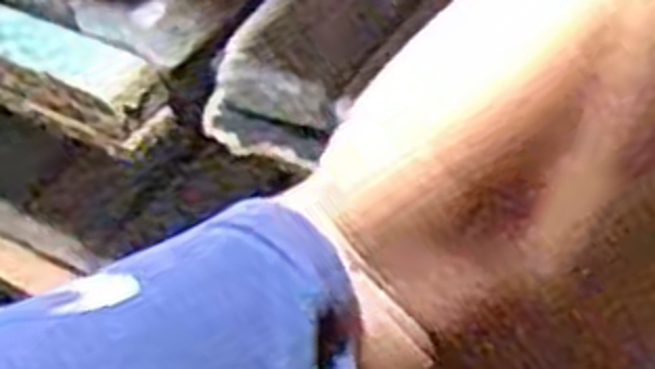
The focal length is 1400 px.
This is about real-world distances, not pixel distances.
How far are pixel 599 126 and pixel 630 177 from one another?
1.3 cm

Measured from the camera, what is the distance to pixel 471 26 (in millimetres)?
319

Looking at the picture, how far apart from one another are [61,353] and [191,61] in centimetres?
45.0

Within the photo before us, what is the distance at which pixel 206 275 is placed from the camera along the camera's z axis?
0.997 feet

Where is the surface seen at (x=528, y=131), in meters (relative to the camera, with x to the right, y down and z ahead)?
(0.043, -0.011, 0.296)

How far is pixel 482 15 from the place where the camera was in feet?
1.040

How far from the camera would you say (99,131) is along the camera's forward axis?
27.78 inches

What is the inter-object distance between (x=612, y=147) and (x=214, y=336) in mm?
91

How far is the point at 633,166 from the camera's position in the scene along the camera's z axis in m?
0.287

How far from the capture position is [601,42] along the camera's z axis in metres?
0.281

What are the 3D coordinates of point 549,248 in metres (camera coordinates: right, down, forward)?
(0.048, 0.014, 0.301)

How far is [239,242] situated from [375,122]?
0.155 ft

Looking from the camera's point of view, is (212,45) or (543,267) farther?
(212,45)

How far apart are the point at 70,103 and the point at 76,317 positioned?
1.443ft

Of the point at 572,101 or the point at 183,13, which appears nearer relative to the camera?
the point at 572,101

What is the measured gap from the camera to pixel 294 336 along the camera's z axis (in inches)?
11.69

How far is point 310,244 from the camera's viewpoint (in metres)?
0.311

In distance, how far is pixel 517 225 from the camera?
0.303m

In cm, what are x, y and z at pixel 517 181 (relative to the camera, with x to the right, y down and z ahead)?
(4.1, -0.1, 30.2)

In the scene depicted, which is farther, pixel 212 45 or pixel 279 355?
pixel 212 45
